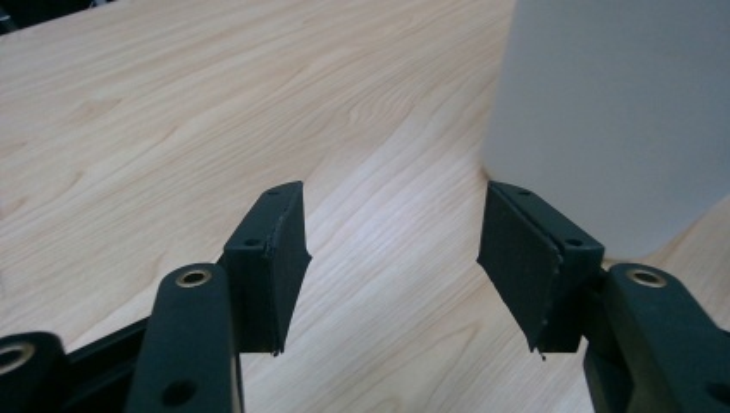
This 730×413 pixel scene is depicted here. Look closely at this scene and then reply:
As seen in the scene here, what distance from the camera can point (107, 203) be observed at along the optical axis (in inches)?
8.69

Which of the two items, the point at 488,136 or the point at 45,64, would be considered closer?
the point at 488,136

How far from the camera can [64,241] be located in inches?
8.08

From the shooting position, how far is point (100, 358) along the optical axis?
6.3cm

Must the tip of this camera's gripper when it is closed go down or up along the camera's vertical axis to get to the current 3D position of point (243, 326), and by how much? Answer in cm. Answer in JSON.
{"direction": "down", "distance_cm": 1.8}

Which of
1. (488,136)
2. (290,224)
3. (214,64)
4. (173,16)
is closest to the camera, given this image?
(290,224)

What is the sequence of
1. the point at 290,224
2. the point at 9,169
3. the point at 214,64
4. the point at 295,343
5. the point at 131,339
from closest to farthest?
the point at 131,339 → the point at 290,224 → the point at 295,343 → the point at 9,169 → the point at 214,64

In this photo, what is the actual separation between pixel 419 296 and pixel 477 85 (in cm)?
18.0

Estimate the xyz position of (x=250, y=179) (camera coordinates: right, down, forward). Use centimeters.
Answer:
(-7.0, -1.7, 22.8)

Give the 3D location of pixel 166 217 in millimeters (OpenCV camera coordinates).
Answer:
(-114, 6, 213)

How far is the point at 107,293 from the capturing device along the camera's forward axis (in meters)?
0.185

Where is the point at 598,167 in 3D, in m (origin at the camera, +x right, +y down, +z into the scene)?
(0.100, -0.017, 0.159)

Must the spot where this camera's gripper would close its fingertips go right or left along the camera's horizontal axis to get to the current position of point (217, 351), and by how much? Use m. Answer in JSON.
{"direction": "left", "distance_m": 0.031}

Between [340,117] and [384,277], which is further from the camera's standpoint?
[340,117]

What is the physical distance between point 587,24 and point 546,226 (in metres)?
0.093

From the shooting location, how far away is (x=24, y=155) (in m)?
0.248

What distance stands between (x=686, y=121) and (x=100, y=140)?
0.320 metres

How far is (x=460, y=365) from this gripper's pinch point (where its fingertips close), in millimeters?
83

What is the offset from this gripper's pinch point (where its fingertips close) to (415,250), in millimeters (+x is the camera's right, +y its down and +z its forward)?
(17, 15, 81)

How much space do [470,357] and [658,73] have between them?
0.417 feet

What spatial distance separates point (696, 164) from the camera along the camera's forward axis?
0.133 m

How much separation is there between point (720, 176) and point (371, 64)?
0.234m

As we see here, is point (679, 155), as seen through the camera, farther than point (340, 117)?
No

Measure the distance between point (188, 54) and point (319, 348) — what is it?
284 millimetres

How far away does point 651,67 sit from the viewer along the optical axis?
12.3 centimetres

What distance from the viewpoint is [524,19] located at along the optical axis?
15.1 centimetres

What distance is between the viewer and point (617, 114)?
0.462 ft
